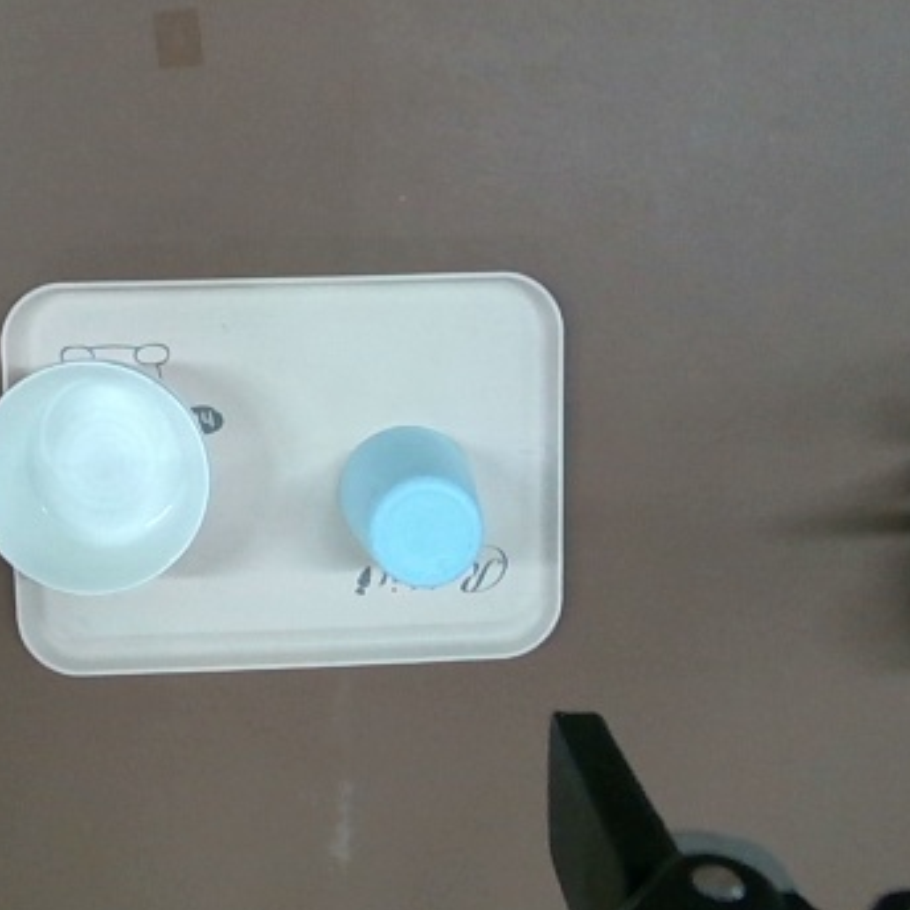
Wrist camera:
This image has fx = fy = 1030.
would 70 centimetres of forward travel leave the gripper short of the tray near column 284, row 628 No
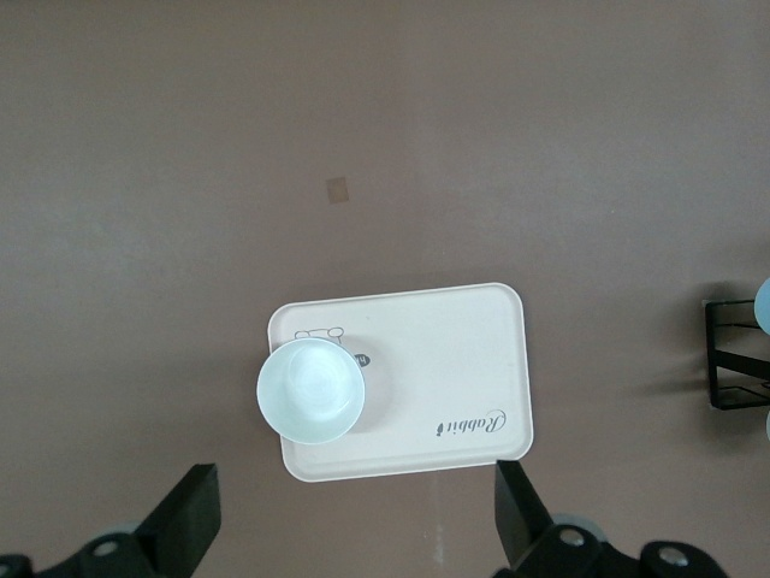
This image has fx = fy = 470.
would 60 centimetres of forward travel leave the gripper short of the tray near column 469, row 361 No
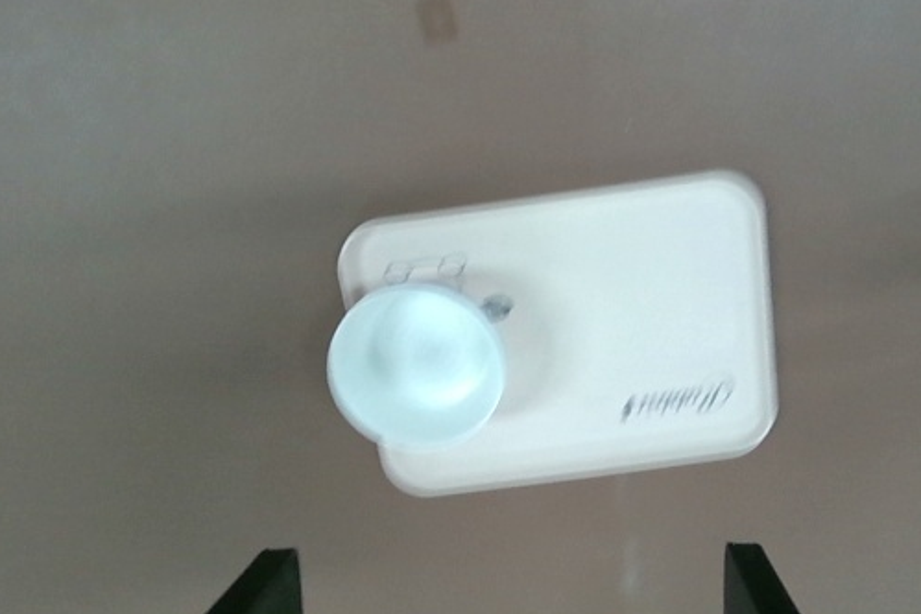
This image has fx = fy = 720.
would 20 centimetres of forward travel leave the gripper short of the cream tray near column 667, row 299 Yes
